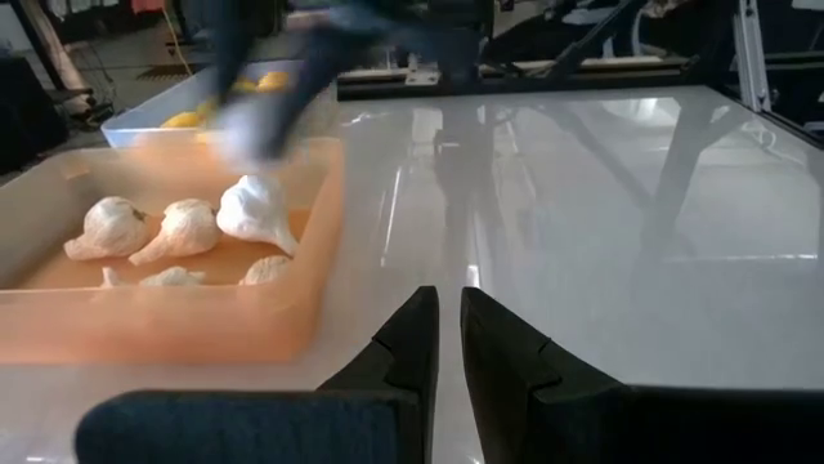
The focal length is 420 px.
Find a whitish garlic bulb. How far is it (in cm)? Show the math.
Position in the image: (116, 236)
Endpoints: (102, 199), (108, 255)
Size in pixels = sqrt((108 - 102)**2 + (255 - 199)**2) = 56 px
Physical size ~ 4.4 cm
Distance from the camera = focal length * physical size / size in pixels = 420 * 4.4 / 56 = 33.0 cm
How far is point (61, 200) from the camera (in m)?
0.354
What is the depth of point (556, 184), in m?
0.389
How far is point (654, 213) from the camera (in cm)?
34.2
